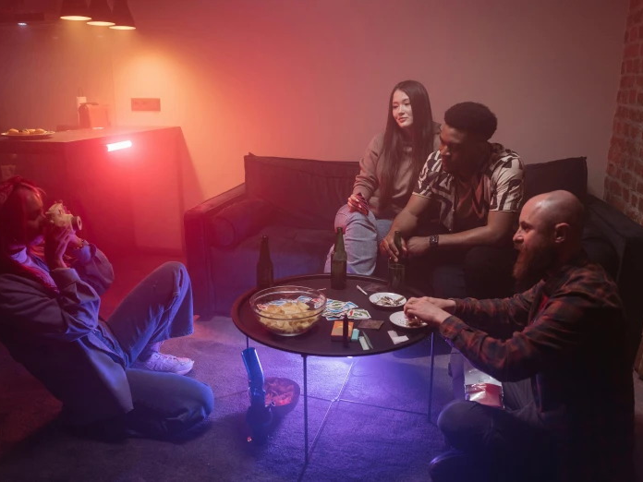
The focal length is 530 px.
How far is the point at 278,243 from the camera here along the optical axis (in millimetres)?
3092

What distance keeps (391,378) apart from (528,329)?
114 centimetres

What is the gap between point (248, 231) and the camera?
320 cm

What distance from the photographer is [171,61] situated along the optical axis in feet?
12.4

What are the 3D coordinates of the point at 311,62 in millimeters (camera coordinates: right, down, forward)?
(-66, -1211, 3578)

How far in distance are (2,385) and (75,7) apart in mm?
2197

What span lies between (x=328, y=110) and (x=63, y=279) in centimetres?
235

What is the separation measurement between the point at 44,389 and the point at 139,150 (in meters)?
2.16

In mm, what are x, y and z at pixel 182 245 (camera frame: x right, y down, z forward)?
(-1111, 33, 4200)

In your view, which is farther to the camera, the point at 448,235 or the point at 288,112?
the point at 288,112

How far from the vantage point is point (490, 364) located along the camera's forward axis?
55.7 inches

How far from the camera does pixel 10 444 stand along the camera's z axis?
197 centimetres

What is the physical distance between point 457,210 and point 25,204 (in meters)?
1.91

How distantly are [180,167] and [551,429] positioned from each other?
326 centimetres

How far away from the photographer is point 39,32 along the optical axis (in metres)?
4.26

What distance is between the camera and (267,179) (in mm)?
3541

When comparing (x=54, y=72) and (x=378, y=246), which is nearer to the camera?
(x=378, y=246)

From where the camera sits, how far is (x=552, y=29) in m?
3.18

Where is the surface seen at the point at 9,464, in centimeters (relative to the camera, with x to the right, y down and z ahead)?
(-112, 80, 187)

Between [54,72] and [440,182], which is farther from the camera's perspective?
[54,72]

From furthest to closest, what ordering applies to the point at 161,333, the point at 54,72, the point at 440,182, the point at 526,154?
the point at 54,72
the point at 526,154
the point at 440,182
the point at 161,333

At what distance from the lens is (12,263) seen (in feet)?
5.32

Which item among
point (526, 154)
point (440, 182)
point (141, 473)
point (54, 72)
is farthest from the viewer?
point (54, 72)
